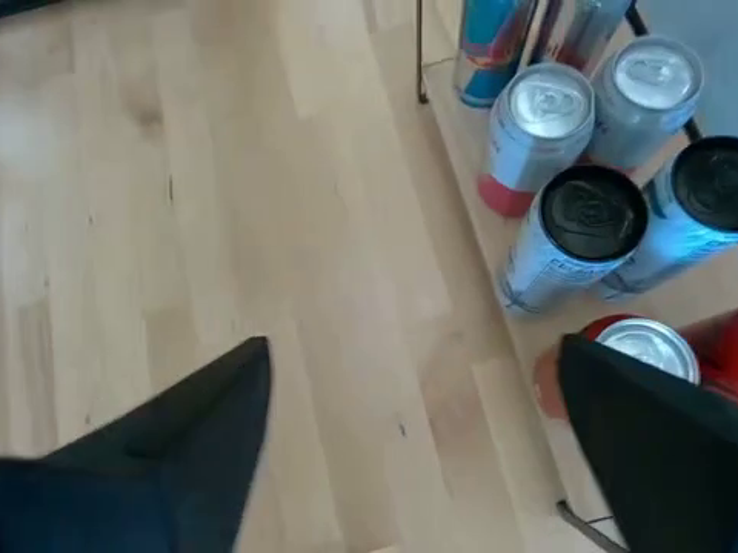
Operator: Estimate how far from the lens the spot at <42, 323> is. A rough figure will do.
Robot: 19 inches
Operator: What's the camera's distance to the spot at <495, 269>? A rough figure will do.
Robot: 16 inches
Operator: camera-to-spot at <86, 258> minus camera-to-black-topped can at pixel <586, 217>? A rough figure will do.
Robot: 9 inches
Operator: How far is the spot at <203, 115> from where the picture was taken? A rough figure will do.
Robot: 21 inches
Operator: Depth of the spot at <363, 450> from the viewer? A rough figure will do.
Robot: 17 inches
